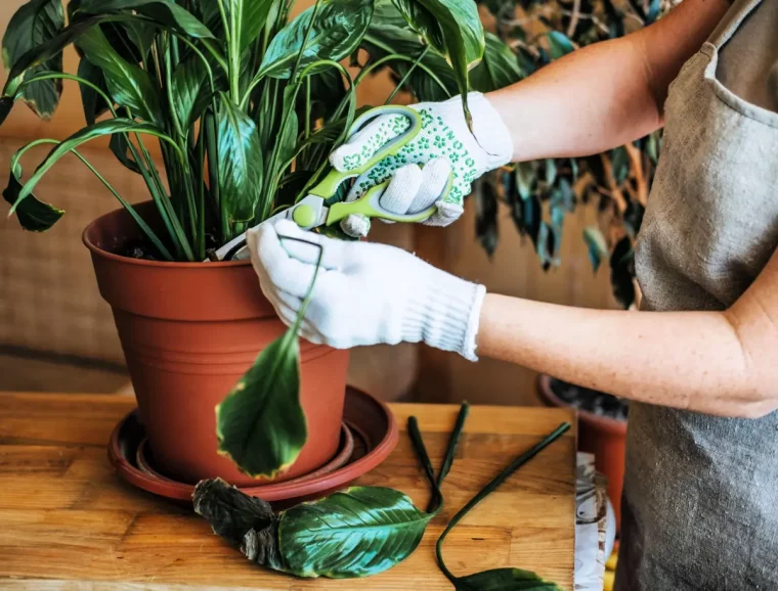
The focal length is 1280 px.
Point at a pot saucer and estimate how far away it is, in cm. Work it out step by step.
Location: (299, 489)
Edges: (117, 470), (395, 444)
Apparent size = √((395 − 117)² + (470 − 444)²) = 279 px
Real size ≈ 24.8 cm
Distance from the camera = focal length × real size ÷ apparent size = 1280 × 24.8 ÷ 279 = 113.8 cm
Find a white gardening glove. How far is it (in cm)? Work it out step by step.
Location: (363, 291)
Edges: (251, 259), (476, 324)
Apparent size = √((476 − 251)² + (324 − 259)²) = 234 px
Real size ≈ 17.8 cm
Distance from the camera = focal length × real size ÷ apparent size = 1280 × 17.8 ÷ 234 = 97.4 cm
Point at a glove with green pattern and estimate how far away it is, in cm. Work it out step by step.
Location: (426, 160)
Edges: (346, 198), (506, 127)
Apparent size = √((506 − 346)² + (198 − 127)²) = 175 px
Real size ≈ 15.4 cm
Distance from the camera = focal length × real size ÷ apparent size = 1280 × 15.4 ÷ 175 = 112.6 cm
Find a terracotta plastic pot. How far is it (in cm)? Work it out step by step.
Location: (202, 352)
Edges: (89, 225), (312, 470)
Apparent size = √((312 − 89)² + (470 − 225)²) = 331 px
Real size ≈ 27.4 cm
Distance from the camera = focal length × real size ÷ apparent size = 1280 × 27.4 ÷ 331 = 106.0 cm
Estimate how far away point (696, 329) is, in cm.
95.1
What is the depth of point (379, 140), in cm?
109.4
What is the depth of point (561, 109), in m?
1.196
